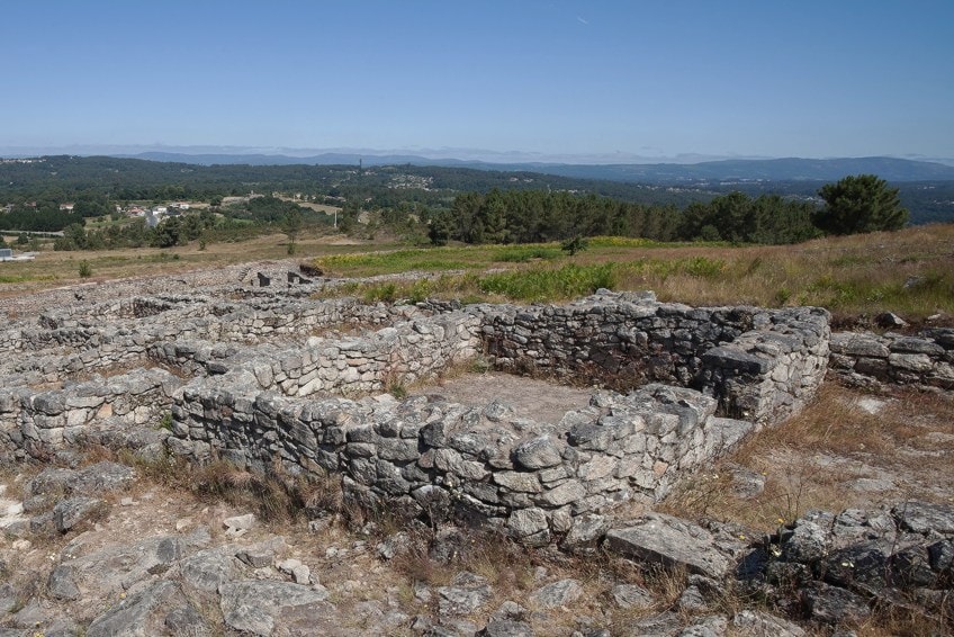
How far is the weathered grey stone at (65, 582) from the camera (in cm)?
503.7
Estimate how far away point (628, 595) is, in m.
4.691
